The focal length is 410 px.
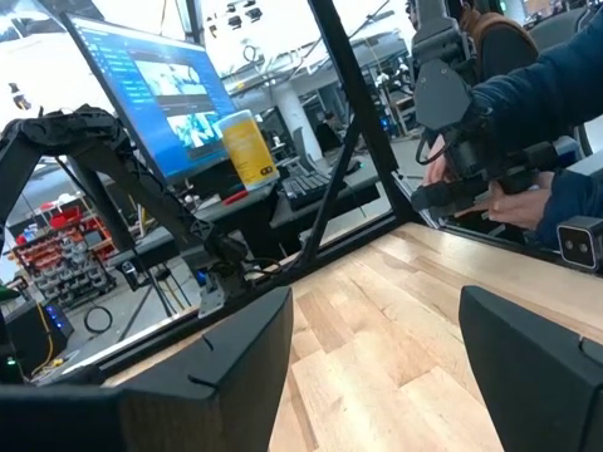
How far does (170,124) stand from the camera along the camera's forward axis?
3.669 ft

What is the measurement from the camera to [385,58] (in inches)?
160.65

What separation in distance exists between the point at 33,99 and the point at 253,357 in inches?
189.13

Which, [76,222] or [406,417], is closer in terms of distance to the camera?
[406,417]

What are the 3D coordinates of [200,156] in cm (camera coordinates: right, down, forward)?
(-27.9, -19.4, 117.0)

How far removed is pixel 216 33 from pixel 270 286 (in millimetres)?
4060

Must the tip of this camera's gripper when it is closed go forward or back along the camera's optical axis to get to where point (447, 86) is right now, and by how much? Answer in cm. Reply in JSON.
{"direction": "forward", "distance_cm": 28.7}

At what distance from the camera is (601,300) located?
348 millimetres

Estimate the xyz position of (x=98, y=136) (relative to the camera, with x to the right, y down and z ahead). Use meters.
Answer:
(-0.292, -0.130, 0.618)

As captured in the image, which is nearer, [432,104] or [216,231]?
[432,104]

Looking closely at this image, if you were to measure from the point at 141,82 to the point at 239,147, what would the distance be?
11.44 inches

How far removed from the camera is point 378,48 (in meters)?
4.059

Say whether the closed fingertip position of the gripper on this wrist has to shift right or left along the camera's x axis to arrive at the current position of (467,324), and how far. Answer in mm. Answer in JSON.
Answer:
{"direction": "right", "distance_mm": 20}

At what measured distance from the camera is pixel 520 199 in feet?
1.429

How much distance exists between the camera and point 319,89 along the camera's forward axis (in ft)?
14.032

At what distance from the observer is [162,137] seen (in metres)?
1.063

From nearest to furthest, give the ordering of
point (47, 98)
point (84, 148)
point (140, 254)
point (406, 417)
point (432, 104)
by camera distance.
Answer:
point (406, 417) < point (432, 104) < point (84, 148) < point (140, 254) < point (47, 98)

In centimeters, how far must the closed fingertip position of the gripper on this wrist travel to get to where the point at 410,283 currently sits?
47.2

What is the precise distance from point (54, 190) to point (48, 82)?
1018 millimetres

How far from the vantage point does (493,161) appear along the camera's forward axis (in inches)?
16.70

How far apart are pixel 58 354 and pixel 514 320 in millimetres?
4491

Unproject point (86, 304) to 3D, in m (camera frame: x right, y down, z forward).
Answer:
(-2.270, 0.835, 4.520)

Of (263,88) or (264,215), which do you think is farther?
(263,88)

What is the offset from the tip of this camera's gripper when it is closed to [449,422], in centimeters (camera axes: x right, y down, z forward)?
(9.5, 13.5, 19.9)

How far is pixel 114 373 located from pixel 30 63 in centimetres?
421.0

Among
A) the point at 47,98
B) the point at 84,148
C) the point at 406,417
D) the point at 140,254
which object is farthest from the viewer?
the point at 47,98

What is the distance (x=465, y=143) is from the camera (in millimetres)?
414
